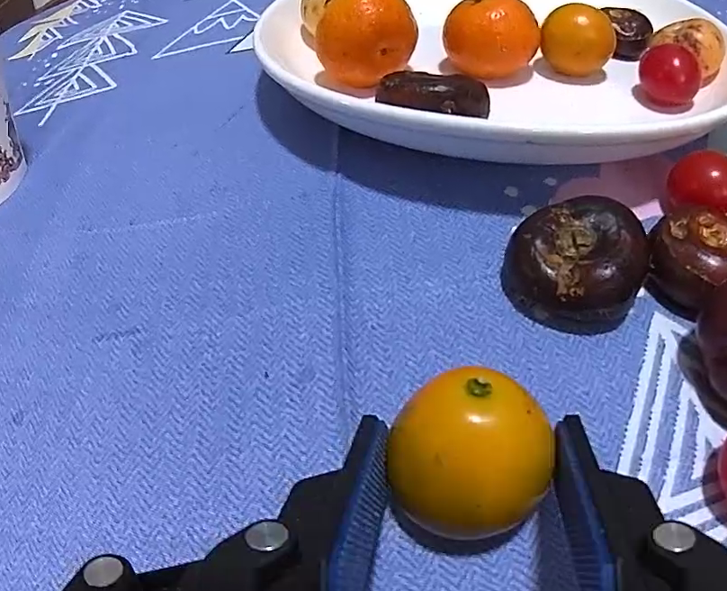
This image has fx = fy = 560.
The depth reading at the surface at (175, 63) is 12.6 in.
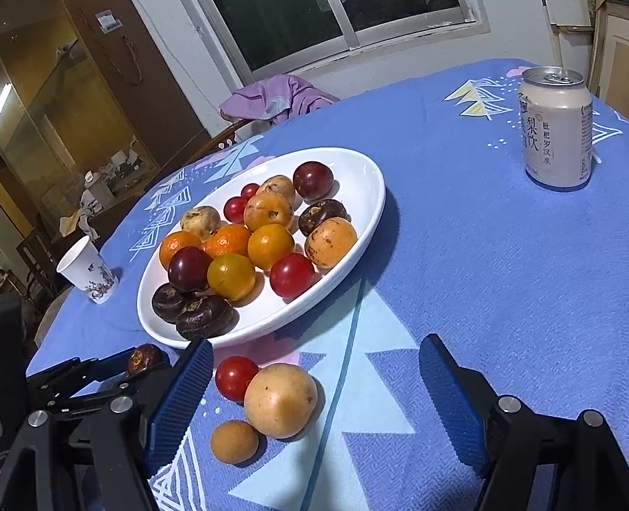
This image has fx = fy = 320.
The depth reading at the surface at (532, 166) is 8.4 in.
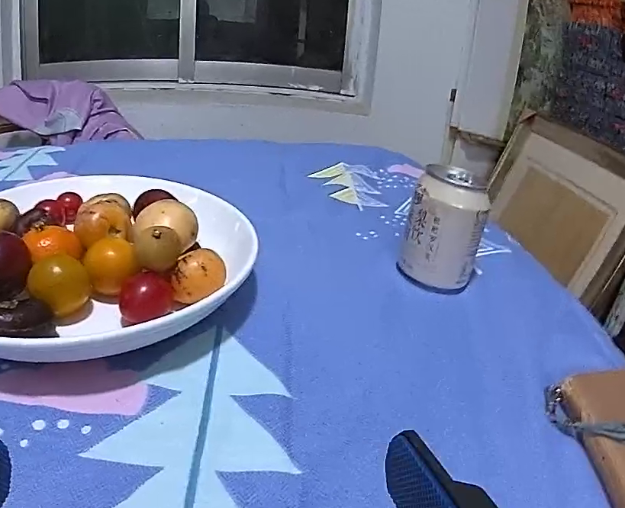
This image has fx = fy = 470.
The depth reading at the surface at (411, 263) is 14.9 in.
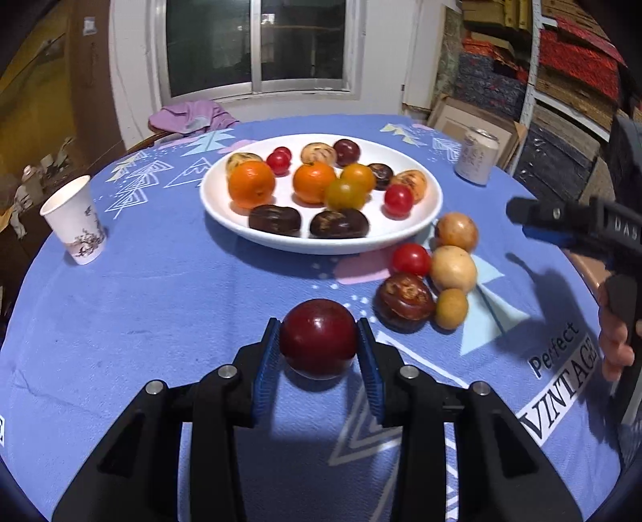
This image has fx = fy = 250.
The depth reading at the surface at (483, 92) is 36.8 in.
